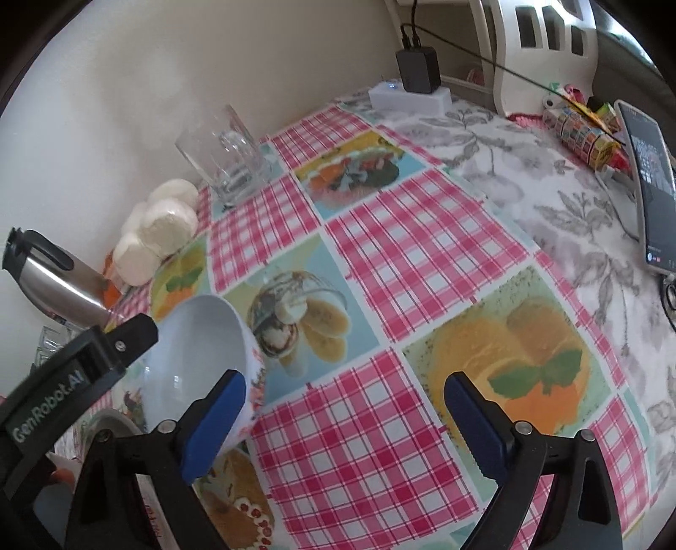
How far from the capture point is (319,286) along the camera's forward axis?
0.661 feet

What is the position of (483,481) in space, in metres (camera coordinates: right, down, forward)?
(0.083, 0.107, 0.108)

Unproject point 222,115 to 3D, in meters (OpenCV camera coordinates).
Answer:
(-0.132, -0.201, 0.210)

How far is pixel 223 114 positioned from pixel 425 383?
31.8 centimetres

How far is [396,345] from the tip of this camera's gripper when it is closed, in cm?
4.8

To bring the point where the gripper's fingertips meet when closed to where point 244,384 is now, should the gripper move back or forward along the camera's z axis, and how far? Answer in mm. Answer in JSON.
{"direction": "back", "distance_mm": 26}

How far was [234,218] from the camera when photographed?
28.6 centimetres

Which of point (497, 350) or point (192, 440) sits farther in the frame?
point (497, 350)

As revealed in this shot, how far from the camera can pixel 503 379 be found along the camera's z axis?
0.429 ft

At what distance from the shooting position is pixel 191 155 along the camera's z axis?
0.234 metres

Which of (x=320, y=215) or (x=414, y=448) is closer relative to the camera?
(x=414, y=448)

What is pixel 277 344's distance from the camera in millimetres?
193

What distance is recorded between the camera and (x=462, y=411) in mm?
87

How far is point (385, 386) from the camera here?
154 millimetres

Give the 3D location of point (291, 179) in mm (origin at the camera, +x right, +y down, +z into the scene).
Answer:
(-61, -141, 283)

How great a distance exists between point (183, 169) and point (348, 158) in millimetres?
357

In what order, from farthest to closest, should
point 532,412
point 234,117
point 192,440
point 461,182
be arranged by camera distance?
point 234,117 > point 461,182 > point 532,412 > point 192,440

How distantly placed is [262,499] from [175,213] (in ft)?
1.037

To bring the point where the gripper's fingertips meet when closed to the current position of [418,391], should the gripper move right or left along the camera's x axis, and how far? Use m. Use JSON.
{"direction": "right", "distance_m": 0.045}

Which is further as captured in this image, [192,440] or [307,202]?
[307,202]

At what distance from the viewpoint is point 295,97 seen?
14.95 inches

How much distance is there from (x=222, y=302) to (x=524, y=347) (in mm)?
196

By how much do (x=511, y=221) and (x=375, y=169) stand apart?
142 millimetres

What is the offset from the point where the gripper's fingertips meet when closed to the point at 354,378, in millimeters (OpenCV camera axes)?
(7, 15, 34)

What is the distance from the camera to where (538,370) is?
124 millimetres

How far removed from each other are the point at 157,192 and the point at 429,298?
0.364 meters

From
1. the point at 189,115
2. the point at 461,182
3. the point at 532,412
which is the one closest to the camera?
the point at 532,412
